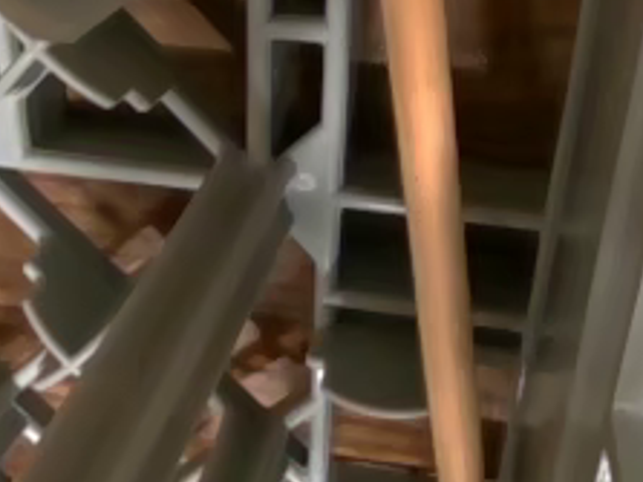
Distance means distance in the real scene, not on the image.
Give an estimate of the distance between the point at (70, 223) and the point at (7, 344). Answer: Straight line: 1.5 inches.
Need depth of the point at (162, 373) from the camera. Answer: About 4.4 inches from the camera.
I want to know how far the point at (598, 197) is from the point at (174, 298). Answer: Close to 2.2 inches.
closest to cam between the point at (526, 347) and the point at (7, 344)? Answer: The point at (526, 347), by the look of it.
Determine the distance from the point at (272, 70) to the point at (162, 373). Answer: Just about 2.0 inches.
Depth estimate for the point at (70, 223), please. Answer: I'd say 6.6 inches.
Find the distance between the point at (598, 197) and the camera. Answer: Depth: 4.7 inches.
